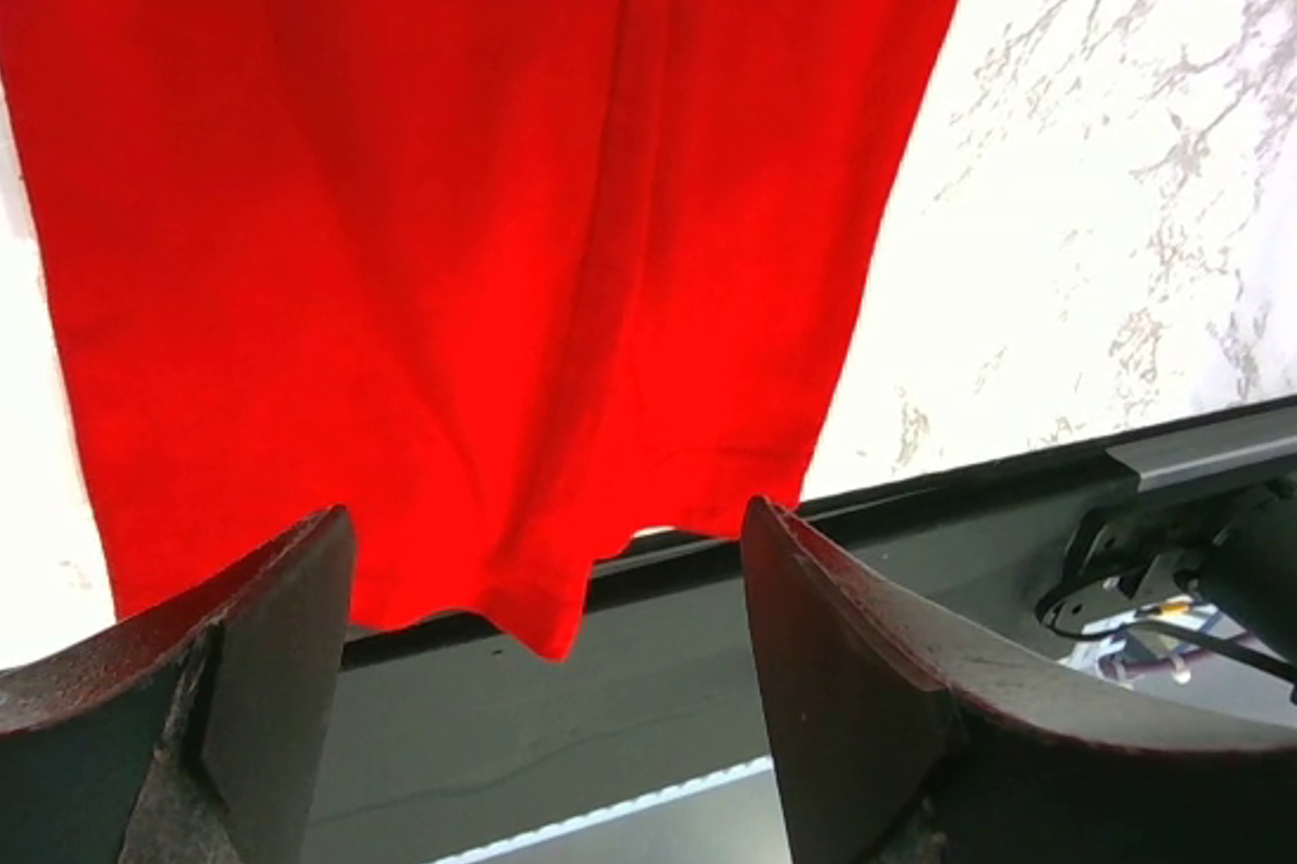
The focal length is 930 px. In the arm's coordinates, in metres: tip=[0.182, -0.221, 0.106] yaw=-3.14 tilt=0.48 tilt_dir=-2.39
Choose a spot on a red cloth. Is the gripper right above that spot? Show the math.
Red cloth: pixel (462, 164)
Going straight down, the gripper lands at: (411, 303)
Gap right in the image ≈ 0.014 m
Gap up in the image ≈ 0.032 m
Image right, in the arm's axes = (cos(yaw), sin(yaw)) = (cos(-3.14), sin(-3.14)) = (-1.000, -0.002)
Image up, in the arm's axes = (-sin(yaw), cos(yaw)) = (0.002, -1.000)
Move = gap right * image right + gap up * image up = 0.014 * (-1.000, -0.002) + 0.032 * (0.002, -1.000) = (-0.014, -0.032) m
New position = tip + move = (0.182, -0.221) + (-0.014, -0.032) = (0.168, -0.253) m
Distance to move = sqrt((-0.014)^2 + (-0.032)^2) = 0.035 m
Lined up (within 0.02 m)? 0.035 >= 0.02, so no
